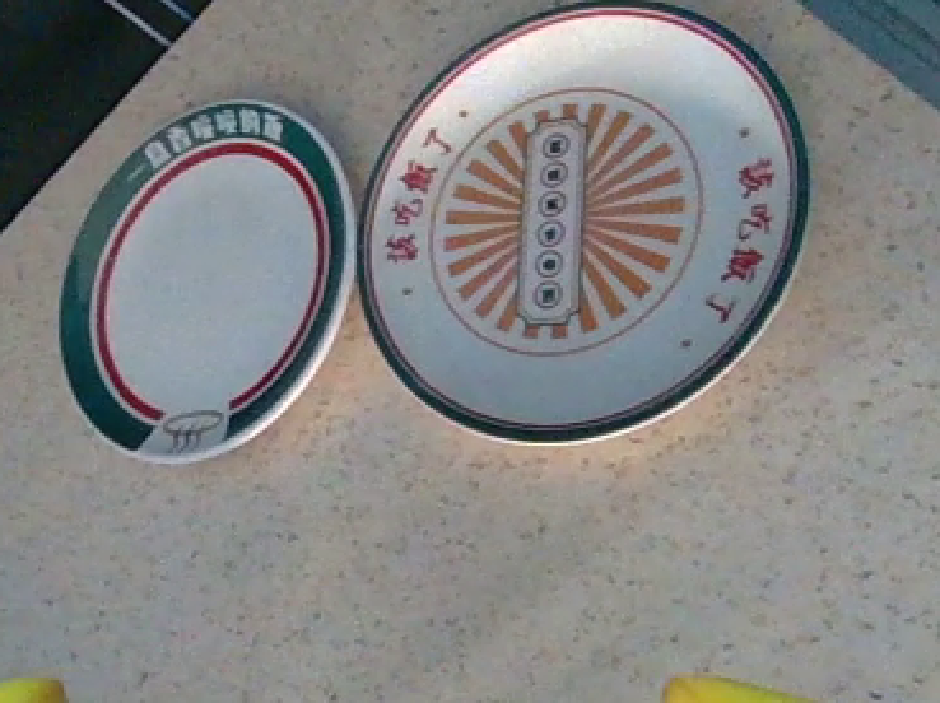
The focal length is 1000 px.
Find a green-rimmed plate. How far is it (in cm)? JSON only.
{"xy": [202, 278], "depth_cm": 49.5}
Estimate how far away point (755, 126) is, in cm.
35.8
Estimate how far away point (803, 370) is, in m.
0.342
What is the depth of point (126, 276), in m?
0.519
